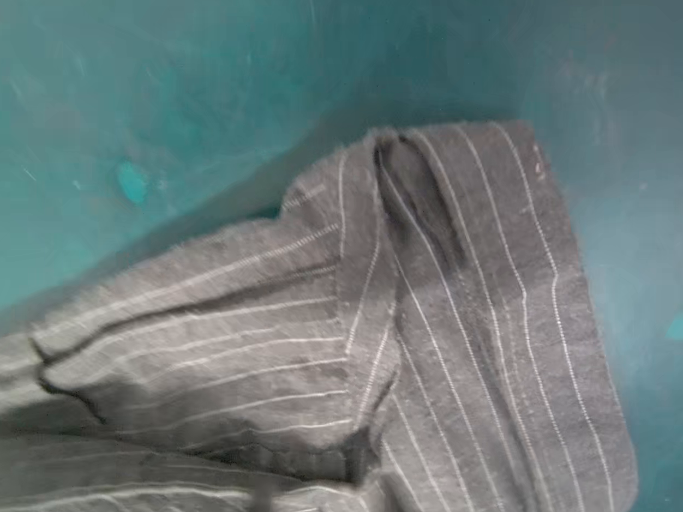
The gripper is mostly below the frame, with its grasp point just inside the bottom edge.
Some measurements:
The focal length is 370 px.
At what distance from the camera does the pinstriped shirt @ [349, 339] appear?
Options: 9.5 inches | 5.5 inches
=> 5.5 inches
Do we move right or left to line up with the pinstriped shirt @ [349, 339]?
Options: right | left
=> right
